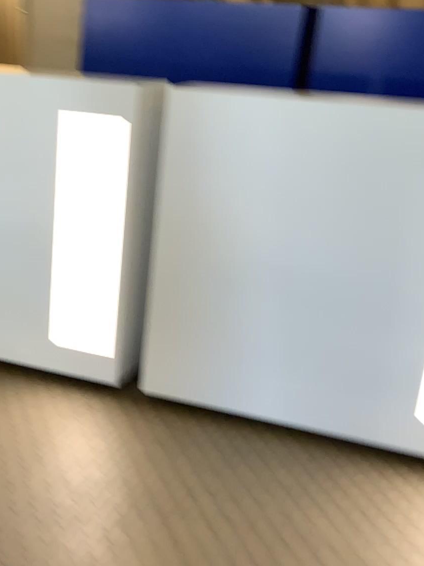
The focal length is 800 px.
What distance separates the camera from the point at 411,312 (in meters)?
2.47

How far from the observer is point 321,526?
7.70 ft

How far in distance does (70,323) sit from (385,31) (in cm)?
207

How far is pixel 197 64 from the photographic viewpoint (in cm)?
425

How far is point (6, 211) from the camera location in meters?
3.01

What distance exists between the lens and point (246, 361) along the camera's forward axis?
2782 mm

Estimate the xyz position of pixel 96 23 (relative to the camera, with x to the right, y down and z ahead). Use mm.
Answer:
(-652, -1456, 4445)

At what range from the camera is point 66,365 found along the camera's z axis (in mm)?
3119

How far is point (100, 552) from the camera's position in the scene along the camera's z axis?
2224 millimetres

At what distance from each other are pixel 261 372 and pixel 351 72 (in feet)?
6.02

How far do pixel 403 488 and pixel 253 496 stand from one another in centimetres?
48

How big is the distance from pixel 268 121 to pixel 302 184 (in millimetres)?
225

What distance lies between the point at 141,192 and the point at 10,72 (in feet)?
2.21

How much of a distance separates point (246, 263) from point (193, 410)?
629mm

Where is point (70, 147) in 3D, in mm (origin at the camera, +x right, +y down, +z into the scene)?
(-499, -477, 2817)

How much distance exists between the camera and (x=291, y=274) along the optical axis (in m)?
2.60

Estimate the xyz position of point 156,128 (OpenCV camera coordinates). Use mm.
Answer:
(-184, -507, 2616)

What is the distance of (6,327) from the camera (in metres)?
3.20
